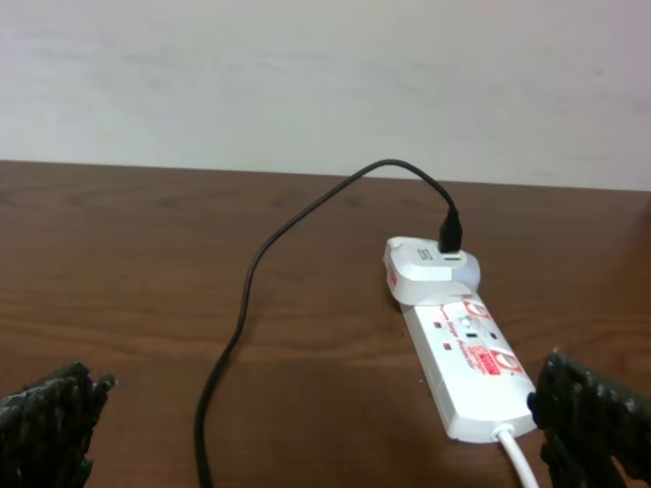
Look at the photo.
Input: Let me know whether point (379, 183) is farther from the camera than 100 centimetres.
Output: no
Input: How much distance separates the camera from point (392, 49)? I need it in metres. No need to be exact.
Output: about 0.54 metres
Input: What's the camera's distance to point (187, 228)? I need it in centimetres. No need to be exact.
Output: about 46 centimetres
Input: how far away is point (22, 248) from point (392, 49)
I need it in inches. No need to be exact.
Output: about 18 inches
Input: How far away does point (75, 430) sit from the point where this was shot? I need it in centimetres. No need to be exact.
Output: about 8 centimetres
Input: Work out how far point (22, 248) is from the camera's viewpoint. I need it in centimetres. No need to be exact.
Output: about 40 centimetres
